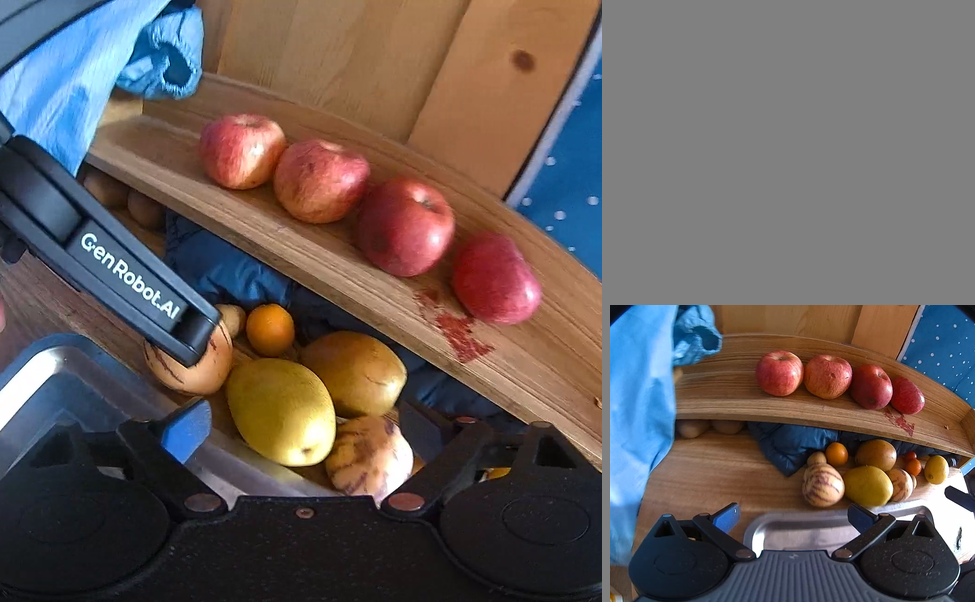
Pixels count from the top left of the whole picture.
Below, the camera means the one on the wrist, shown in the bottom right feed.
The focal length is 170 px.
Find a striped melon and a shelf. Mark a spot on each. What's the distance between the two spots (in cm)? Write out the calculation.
Striped melon: pixel (822, 485), depth ≈ 18.4 cm
Shelf: pixel (747, 410), depth ≈ 20.0 cm
Gap across the image ≈ 12.8 cm
Depth gap = 20.0 - 18.4 = 1.6 cm
Straight-line distance = sqrt(gap across the image^2 + depth gap^2) = sqrt(12.8^2 + 1.6^2) = 12.9 cm
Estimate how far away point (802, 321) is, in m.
0.190
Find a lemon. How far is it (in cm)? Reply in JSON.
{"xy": [936, 469], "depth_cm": 22.8}
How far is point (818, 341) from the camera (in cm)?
20.1
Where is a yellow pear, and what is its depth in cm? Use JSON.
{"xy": [868, 485], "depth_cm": 19.4}
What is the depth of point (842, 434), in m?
0.234
